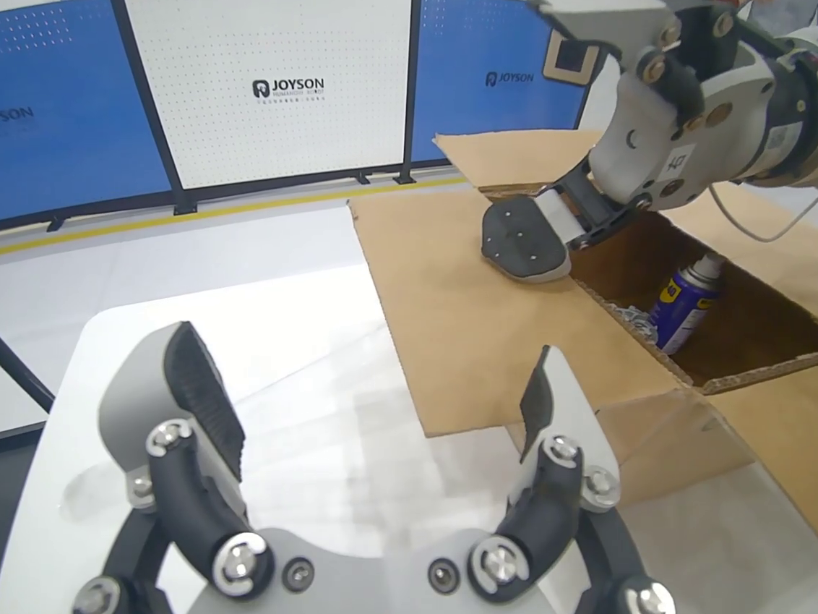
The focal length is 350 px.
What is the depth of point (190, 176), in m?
2.00
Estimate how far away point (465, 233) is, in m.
0.25
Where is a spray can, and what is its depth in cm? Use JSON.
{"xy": [686, 303], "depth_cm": 32.3}
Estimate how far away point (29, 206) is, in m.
1.80
